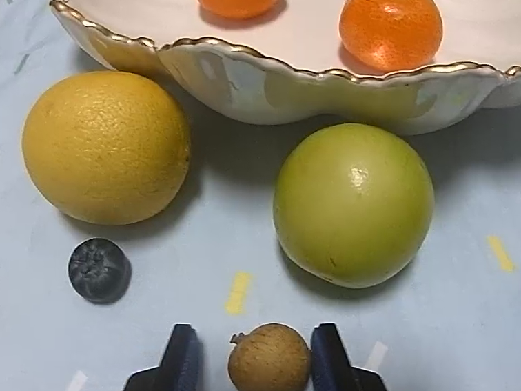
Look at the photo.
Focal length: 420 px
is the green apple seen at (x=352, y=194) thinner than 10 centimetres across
Yes
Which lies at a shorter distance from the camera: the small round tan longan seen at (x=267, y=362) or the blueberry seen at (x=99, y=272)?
The nearer one is the small round tan longan.
